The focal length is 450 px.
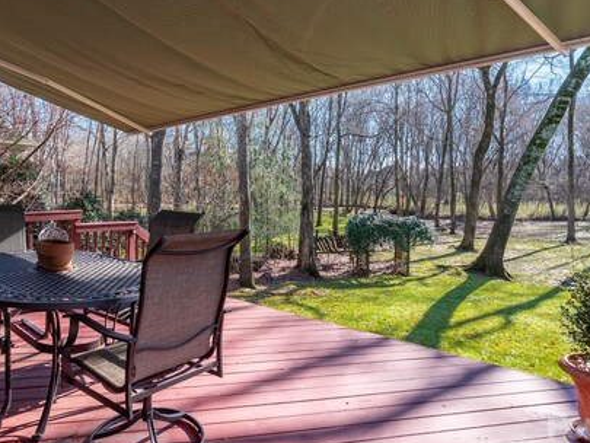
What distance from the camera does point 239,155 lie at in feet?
30.0

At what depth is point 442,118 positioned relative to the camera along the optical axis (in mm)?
20373

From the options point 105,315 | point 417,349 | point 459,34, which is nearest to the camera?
point 459,34

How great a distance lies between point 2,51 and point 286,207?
8.99 metres

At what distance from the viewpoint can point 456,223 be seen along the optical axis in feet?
65.9

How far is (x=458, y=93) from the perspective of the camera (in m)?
18.4

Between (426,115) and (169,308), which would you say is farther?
(426,115)

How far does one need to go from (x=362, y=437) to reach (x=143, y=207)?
52.2 feet

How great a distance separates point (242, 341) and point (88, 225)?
8.17ft

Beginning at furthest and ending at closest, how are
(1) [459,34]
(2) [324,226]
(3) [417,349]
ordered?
(2) [324,226], (3) [417,349], (1) [459,34]

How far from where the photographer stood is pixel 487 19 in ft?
6.94

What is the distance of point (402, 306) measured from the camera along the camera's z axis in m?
7.63

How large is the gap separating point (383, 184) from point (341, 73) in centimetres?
1974

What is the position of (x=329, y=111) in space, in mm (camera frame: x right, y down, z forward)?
(1146, -3808, 15631)

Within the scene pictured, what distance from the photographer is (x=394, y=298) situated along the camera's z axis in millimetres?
8218

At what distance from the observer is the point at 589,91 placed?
15949 mm

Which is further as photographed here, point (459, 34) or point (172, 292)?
point (459, 34)

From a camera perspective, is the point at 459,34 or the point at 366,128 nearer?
the point at 459,34

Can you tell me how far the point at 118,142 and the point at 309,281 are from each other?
901 cm

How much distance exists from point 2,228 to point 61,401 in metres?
1.61

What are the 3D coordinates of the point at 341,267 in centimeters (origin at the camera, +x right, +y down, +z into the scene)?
(107, 109, 1141)

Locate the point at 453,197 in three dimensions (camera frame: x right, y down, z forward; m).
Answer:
(5.69, -0.94, 17.53)

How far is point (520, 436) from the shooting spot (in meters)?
2.67
